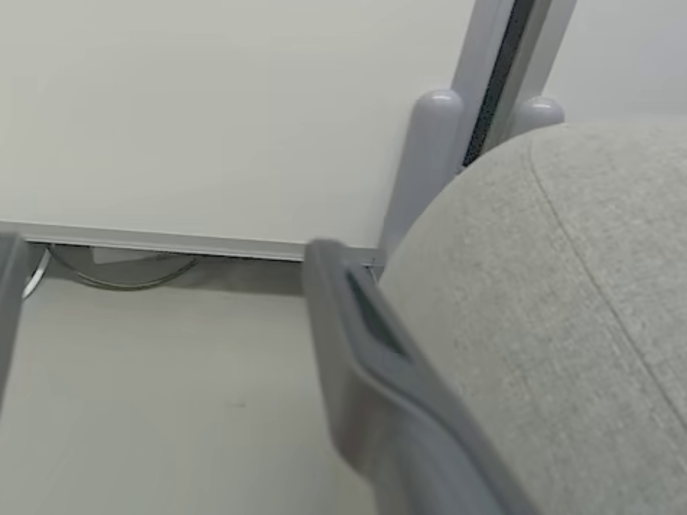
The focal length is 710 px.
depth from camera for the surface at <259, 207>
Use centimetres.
64.5 cm.
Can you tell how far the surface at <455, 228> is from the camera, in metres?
0.321 m.
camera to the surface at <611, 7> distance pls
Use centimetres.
58.4 cm.
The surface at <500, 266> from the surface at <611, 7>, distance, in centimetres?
38.8 cm.
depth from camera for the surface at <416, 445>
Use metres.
0.078 m.
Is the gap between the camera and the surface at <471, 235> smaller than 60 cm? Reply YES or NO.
YES.
